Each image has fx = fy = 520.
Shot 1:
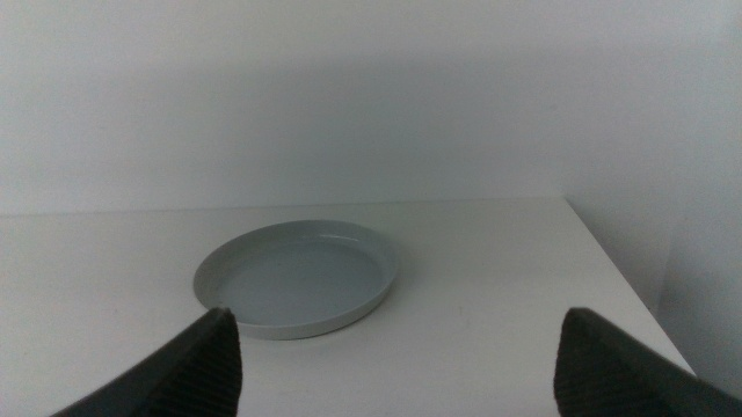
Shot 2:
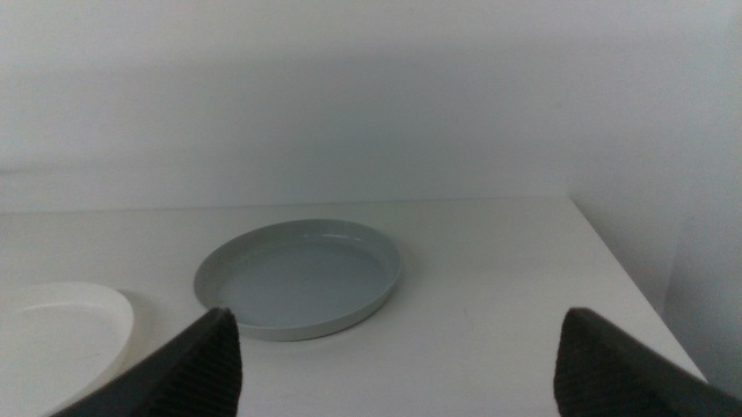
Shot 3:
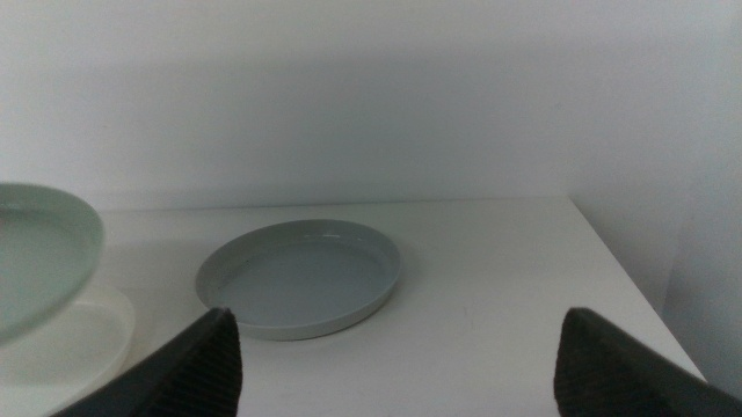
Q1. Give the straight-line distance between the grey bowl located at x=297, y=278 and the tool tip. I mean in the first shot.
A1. about 38.4 cm

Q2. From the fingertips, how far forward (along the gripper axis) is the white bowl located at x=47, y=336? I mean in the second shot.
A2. about 26.3 cm

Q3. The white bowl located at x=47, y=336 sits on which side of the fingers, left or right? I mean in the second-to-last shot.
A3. left

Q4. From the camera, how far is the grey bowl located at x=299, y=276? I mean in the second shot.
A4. about 49.4 cm

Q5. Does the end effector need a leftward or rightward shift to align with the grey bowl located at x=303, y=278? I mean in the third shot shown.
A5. left

